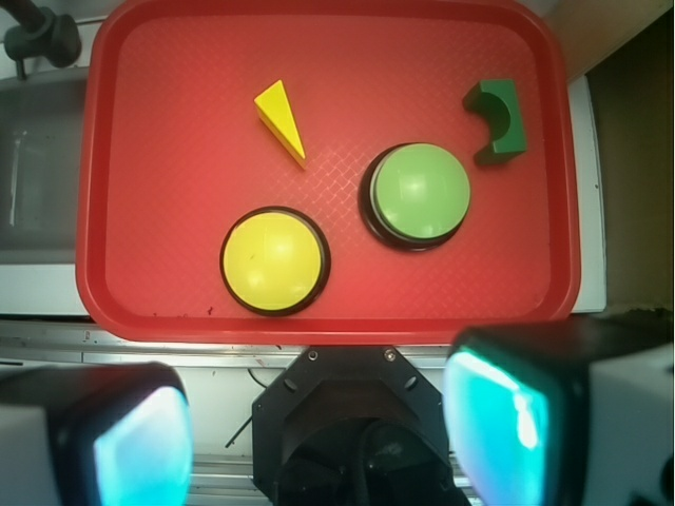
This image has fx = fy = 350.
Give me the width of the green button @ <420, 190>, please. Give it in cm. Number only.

7.2

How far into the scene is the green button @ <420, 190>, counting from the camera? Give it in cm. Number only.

25.0

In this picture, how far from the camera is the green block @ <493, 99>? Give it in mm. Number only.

264

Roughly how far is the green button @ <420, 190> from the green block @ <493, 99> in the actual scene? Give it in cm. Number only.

10.0

